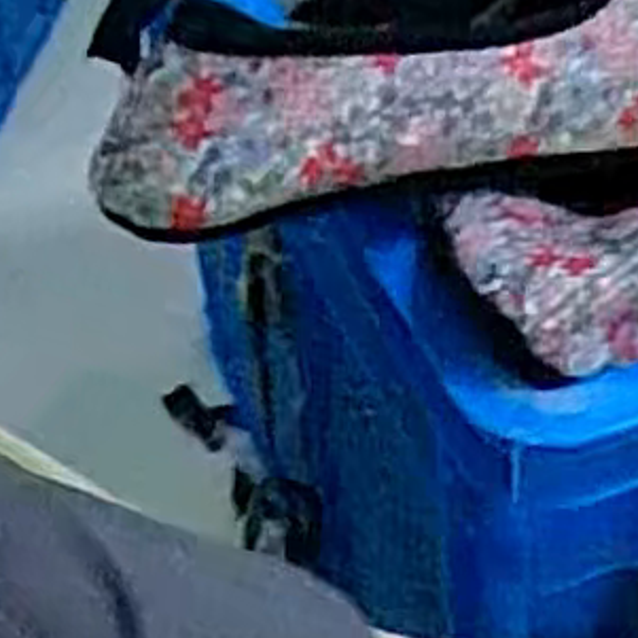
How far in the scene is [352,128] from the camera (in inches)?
17.99

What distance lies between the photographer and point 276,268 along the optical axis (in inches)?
26.21

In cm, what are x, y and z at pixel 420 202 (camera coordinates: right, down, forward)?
(3.4, -3.9, 47.0)

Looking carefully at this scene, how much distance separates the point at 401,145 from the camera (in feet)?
1.515

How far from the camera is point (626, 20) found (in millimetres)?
471

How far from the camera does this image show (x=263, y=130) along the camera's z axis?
0.455 meters

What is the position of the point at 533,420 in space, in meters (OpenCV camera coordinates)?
(0.066, 0.031, 0.427)

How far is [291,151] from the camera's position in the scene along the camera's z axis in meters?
0.458

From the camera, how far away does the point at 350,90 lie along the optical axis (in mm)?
453

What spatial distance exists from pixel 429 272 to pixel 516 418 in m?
0.076

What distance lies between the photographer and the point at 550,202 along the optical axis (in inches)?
19.02

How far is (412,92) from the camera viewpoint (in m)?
0.456

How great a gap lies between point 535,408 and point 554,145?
4.11 inches

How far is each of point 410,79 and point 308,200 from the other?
5.2 cm

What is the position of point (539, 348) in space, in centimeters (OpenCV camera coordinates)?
(6.8, 0.9, 42.9)

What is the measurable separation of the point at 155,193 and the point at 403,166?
0.269 feet
